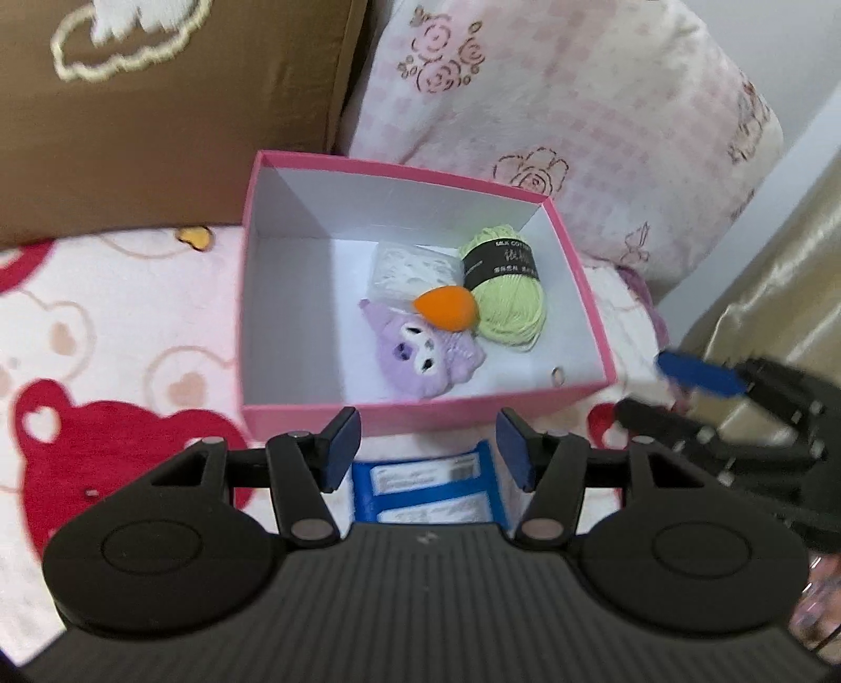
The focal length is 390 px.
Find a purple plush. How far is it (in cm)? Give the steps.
Pixel: (421, 359)
Edges: (402, 392), (425, 321)
Size in the image = sqrt((425 - 402)^2 + (392 - 321)^2) = 75 px
Real size ≈ 6.6 cm
Distance = focal length * real size / size in the image = 390 * 6.6 / 75 = 34.3 cm
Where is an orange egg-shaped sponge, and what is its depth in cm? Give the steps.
Pixel: (451, 309)
Edges: (424, 318), (475, 299)
Size in the image = sqrt((475 - 424)^2 + (318 - 299)^2) = 54 px
Real size ≈ 4.7 cm
Distance = focal length * real size / size in the image = 390 * 4.7 / 54 = 33.9 cm
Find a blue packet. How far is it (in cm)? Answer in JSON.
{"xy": [451, 489], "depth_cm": 30.7}
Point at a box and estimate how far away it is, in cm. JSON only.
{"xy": [316, 217], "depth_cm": 35.9}
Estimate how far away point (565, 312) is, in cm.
36.6
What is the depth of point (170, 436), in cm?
25.8
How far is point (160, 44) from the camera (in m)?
0.186
